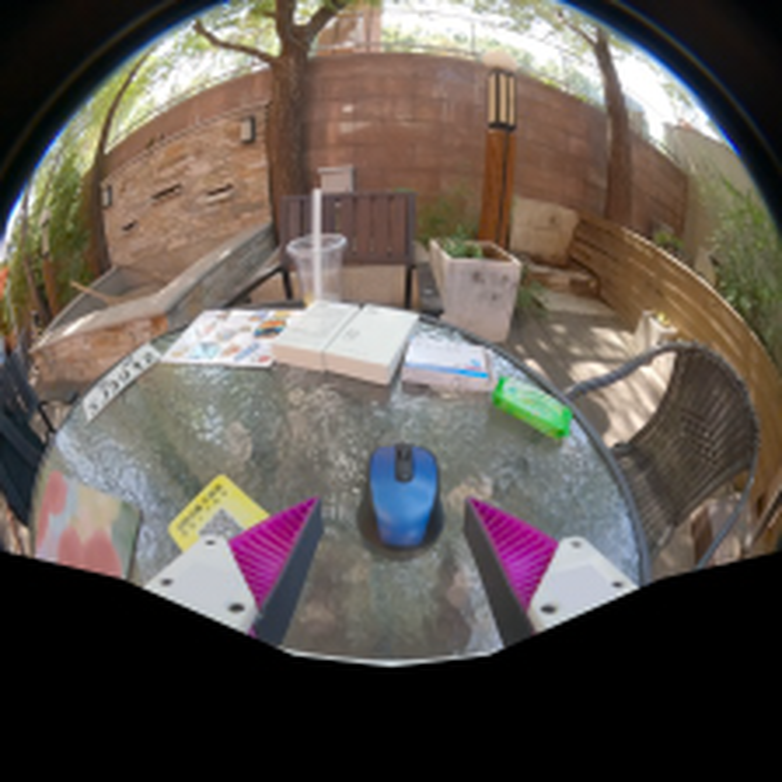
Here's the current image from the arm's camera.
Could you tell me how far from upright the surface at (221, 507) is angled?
89 degrees
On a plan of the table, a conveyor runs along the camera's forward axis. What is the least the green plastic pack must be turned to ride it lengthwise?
57 degrees
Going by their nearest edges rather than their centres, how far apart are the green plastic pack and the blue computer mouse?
107 mm
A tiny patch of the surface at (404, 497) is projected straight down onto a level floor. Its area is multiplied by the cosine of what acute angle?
6 degrees
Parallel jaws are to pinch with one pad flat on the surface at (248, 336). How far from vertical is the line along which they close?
0 degrees
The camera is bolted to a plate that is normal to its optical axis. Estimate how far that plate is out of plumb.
43 degrees
